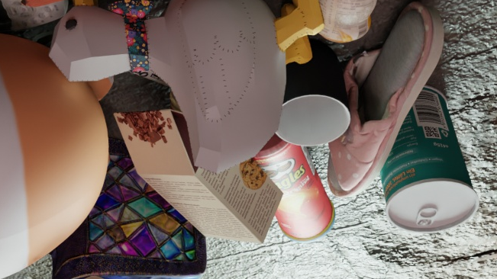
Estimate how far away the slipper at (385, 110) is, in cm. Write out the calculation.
Edge pixels: (425, 6), (330, 189)
True size parallel to the image plane ~ 23.4 cm
Apparent size = sqrt((425 - 330)**2 + (189 - 6)**2) = 206 px
Focal length ~ 700 px
Distance = focal length * true size / apparent size = 700 * 23.4 / 206 = 79.5 cm
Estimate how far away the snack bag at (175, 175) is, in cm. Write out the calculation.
Edge pixels: (113, 115), (272, 221)
True size parallel to the image plane ~ 22.0 cm
Apparent size = sqrt((272 - 113)**2 + (221 - 115)**2) = 191 px
Distance = focal length * true size / apparent size = 700 * 22.0 / 191 = 80.6 cm
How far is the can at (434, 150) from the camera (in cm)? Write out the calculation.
Edge pixels: (422, 88), (466, 219)
True size parallel to the image plane ~ 16.3 cm
Apparent size = sqrt((466 - 422)**2 + (219 - 88)**2) = 138 px
Distance = focal length * true size / apparent size = 700 * 16.3 / 138 = 82.7 cm
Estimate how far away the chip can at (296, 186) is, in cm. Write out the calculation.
Edge pixels: (270, 138), (318, 237)
True size parallel to the image plane ~ 14.2 cm
Apparent size = sqrt((318 - 270)**2 + (237 - 138)**2) = 110 px
Distance = focal length * true size / apparent size = 700 * 14.2 / 110 = 90.4 cm
